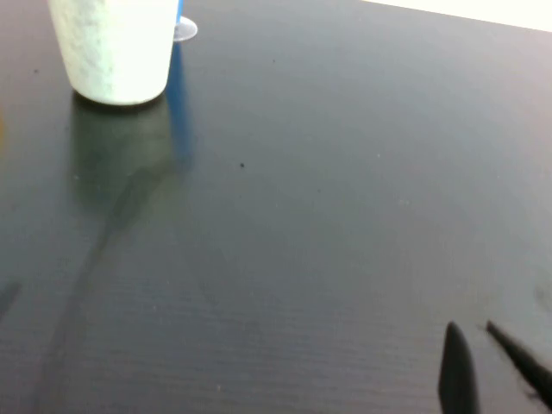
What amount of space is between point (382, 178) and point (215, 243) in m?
0.122

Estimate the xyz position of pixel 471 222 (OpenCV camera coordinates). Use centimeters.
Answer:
(11.7, 0.5, 30.5)

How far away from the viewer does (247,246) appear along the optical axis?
260 mm

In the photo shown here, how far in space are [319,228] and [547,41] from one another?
1.403 ft

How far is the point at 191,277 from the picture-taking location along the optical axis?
0.239 m

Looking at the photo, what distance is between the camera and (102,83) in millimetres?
320

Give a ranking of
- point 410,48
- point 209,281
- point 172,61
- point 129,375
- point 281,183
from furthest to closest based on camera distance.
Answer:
point 410,48, point 172,61, point 281,183, point 209,281, point 129,375

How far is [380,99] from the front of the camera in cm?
39.9

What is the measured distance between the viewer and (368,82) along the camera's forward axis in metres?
0.417

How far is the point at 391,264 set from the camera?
0.267 metres

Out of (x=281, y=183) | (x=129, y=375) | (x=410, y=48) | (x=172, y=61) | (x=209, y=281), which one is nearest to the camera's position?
(x=129, y=375)

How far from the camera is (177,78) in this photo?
0.373 meters

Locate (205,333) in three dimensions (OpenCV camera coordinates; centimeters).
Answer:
(-2.6, 5.0, 21.8)

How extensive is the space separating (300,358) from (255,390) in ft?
0.080

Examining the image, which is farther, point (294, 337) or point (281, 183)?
point (281, 183)

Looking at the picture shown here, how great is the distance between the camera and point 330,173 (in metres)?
0.317

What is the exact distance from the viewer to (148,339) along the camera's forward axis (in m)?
0.212

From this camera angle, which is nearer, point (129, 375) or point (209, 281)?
point (129, 375)

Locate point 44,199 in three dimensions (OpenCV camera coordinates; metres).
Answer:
(-0.112, -0.007, 0.261)

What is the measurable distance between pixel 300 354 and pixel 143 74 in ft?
0.660

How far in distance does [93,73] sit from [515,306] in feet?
0.878

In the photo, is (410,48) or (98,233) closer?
(98,233)

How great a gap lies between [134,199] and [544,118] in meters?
0.333
